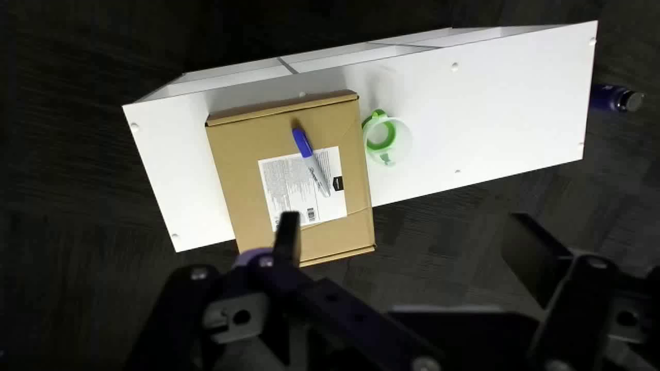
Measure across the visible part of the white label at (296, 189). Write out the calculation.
Actual size ≈ 13.9 cm
Opposite edges: (265, 196), (342, 181)
Size in pixels = √((342 - 265)² + (196 - 181)²) = 78 px
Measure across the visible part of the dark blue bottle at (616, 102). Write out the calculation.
Actual size ≈ 8.5 cm
Opposite edges: (615, 111), (618, 86)
Size in pixels = √((618 - 615)² + (111 - 86)²) = 25 px
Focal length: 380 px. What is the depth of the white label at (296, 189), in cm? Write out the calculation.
Distance = focal length × actual size / size in pixels = 380 × 13.9 / 78 = 67.7 cm
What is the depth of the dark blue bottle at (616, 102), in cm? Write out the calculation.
Distance = focal length × actual size / size in pixels = 380 × 8.5 / 25 = 129.2 cm
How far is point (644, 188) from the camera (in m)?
1.711
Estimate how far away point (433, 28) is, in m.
1.305
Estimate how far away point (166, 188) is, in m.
0.707
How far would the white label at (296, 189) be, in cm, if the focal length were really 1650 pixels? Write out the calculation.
Distance = focal length × actual size / size in pixels = 1650 × 13.9 / 78 = 294.0 cm
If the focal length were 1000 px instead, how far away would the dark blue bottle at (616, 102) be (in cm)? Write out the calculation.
Distance = focal length × actual size / size in pixels = 1000 × 8.5 / 25 = 340.0 cm
